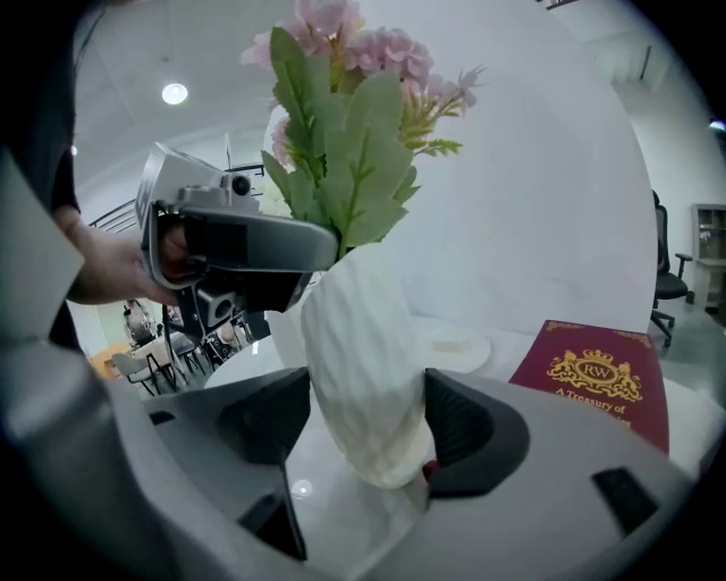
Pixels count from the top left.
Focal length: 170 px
which one is more distant the spot at column 497, row 350 or the vase at pixel column 361, row 364
The spot at column 497, row 350.

Give me the depth of the spot at column 456, row 276.
0.359 m.

Please estimate how far the vase at pixel column 361, row 364 lies from the spot at column 319, row 428.
0.210 m.

The spot at column 319, row 428 and the spot at column 479, row 353: how much farther off is the second one?
0.055 m.

Depth-wise, which is further back, the spot at column 294, row 230 or the spot at column 283, row 355?
The spot at column 283, row 355.

